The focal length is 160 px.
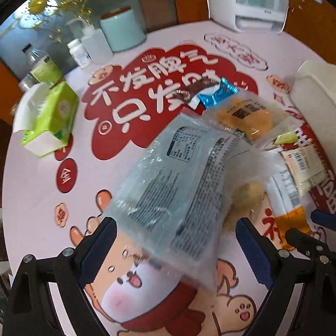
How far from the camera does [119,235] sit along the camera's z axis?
0.189 metres

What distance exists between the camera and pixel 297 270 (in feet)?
0.149

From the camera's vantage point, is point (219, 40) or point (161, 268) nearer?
point (161, 268)

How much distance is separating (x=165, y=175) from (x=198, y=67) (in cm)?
26.1

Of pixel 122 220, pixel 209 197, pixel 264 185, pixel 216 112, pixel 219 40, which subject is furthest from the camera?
pixel 219 40

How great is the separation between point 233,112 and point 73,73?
49.8 centimetres

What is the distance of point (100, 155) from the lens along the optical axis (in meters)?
0.238

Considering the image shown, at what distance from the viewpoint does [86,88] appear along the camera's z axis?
12.72 inches

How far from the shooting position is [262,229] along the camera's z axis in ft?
0.527

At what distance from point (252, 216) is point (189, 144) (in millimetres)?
118

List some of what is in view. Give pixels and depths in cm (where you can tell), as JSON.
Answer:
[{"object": "bench", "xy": [31, 196]}, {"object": "pale blue bag", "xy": [175, 192], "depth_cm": 12.9}]

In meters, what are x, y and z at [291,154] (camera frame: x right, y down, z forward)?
(0.168, -0.021, 0.173)

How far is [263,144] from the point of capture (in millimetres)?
154

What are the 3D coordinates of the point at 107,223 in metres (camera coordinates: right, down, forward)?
(-0.041, 0.036, 0.098)

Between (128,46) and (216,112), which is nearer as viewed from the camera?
(216,112)

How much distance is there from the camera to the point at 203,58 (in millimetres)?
292

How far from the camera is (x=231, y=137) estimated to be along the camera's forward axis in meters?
0.124

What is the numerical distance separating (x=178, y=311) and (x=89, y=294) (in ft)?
0.435
